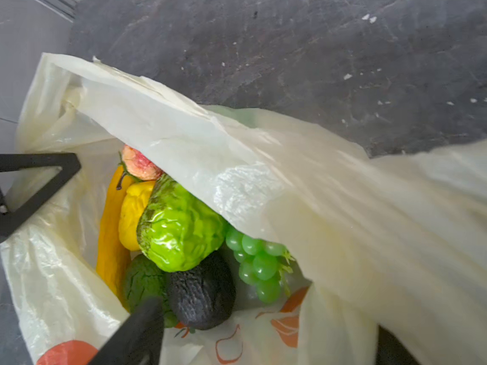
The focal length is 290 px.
Give the along-axis distance from the fingertip plane to the bumpy green fruit at pixel (x=179, y=232). (in millimeters) Roughly is fine.
98
What lateral offset do the fingertips have to make up to be aligned with the bumpy green fruit at pixel (x=179, y=232) (millimeters)? Roughly is fine. Use signs: + is right.
-52
